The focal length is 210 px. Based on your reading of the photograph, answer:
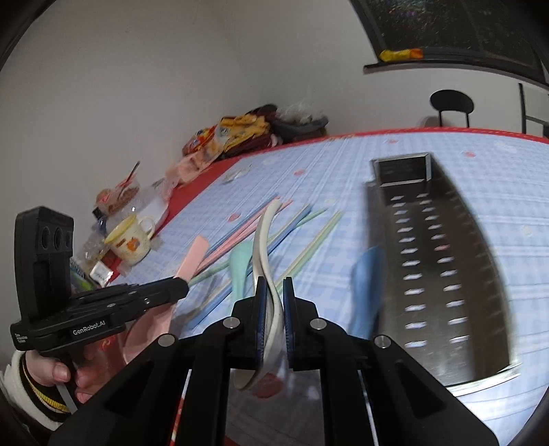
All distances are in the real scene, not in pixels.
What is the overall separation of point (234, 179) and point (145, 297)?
453 mm

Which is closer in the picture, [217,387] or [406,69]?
[217,387]

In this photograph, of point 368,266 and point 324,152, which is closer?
point 368,266

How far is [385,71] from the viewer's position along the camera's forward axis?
0.778m

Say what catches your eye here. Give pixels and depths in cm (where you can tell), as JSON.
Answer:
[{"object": "cream spoon", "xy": [265, 240]}, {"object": "blue spoon", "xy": [369, 284], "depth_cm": 16.5}, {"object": "cream mug", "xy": [132, 240], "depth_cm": 37.1}, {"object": "perforated steel utensil holder", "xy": [442, 260], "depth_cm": 14.8}]

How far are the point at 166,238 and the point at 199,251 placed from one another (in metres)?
0.299

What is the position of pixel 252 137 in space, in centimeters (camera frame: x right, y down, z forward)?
(-9.2, -40.3, 87.1)

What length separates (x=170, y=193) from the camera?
0.685 m

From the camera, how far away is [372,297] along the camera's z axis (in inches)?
6.03

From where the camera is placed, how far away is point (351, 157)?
387 millimetres

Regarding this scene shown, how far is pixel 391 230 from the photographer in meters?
0.206

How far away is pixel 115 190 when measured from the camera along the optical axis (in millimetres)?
458

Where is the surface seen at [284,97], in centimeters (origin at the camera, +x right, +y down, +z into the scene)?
(7.5, -83.0, 116.3)

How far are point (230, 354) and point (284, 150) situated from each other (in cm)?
59.9

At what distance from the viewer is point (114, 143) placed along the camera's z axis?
60.1 cm

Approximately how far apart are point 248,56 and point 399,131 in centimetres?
118.4

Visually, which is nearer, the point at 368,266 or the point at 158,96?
the point at 368,266

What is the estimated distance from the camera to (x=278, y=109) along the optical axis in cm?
111.3
